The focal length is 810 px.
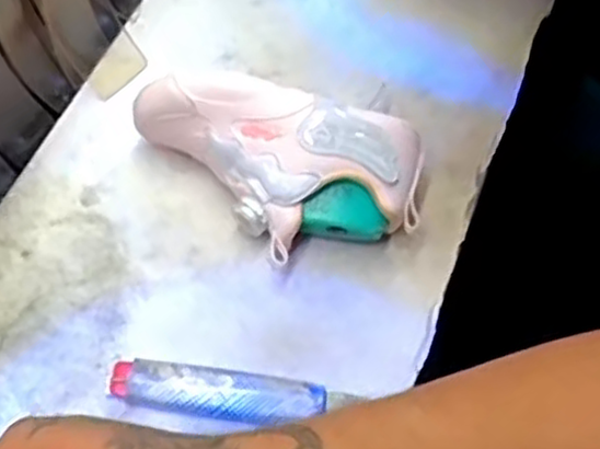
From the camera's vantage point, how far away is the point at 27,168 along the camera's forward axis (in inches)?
21.72

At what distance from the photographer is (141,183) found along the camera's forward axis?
1.785 ft

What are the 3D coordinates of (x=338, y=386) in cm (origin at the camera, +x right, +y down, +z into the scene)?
(2.3, 9.5, 47.6)

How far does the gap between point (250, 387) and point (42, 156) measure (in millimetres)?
226

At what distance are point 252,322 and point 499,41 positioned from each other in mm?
286

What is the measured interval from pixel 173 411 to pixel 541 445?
9.05 inches

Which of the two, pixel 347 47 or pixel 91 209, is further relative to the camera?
pixel 347 47

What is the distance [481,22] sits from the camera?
60.8 cm

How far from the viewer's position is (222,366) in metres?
0.48

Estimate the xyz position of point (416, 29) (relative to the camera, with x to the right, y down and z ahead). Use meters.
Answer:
(0.086, -0.145, 0.612)

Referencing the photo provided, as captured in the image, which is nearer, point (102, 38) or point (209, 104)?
point (209, 104)

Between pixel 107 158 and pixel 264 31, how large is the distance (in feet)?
0.52

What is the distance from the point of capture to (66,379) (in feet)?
1.55

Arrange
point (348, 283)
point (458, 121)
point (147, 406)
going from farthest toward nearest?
point (458, 121), point (348, 283), point (147, 406)

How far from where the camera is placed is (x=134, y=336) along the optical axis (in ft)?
1.60

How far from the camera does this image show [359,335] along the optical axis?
496 mm

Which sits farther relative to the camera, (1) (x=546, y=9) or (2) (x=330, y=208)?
(1) (x=546, y=9)

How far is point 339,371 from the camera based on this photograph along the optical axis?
0.48m

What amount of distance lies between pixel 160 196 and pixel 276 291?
104 mm

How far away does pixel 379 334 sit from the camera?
495 millimetres

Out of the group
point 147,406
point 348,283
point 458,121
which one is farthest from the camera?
point 458,121

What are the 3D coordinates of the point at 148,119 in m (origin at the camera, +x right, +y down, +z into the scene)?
(-0.096, -0.066, 0.513)
